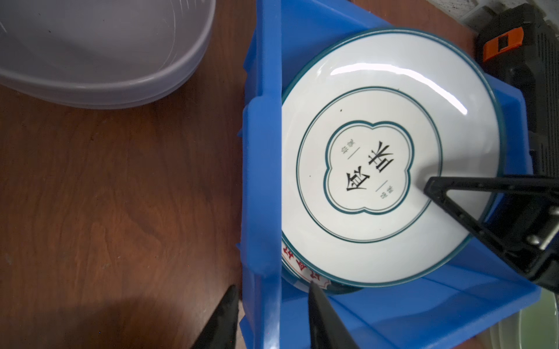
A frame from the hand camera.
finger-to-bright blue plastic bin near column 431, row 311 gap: 0.180 m
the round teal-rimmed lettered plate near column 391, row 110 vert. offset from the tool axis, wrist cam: up: 0.060 m
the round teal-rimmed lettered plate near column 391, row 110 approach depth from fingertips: 0.129 m
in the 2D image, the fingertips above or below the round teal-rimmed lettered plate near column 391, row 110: below
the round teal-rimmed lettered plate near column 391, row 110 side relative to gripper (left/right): right
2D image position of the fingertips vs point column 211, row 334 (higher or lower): higher
